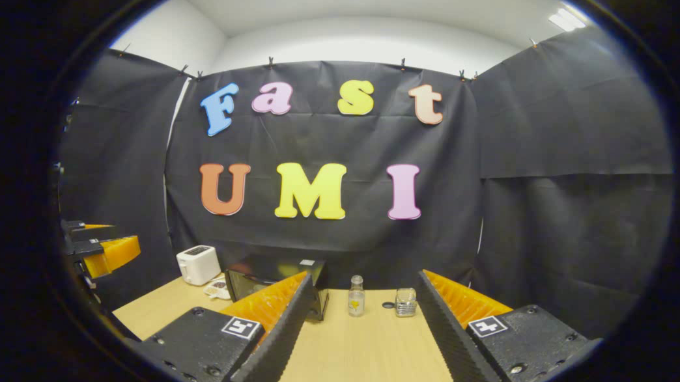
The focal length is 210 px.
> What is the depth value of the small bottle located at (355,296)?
62.9 centimeters
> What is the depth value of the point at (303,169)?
105.6 centimeters
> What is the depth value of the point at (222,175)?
102.1 centimeters
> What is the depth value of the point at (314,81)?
111.8 centimeters
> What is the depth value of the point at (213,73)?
116.4 centimeters
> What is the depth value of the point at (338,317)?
62.5 centimeters
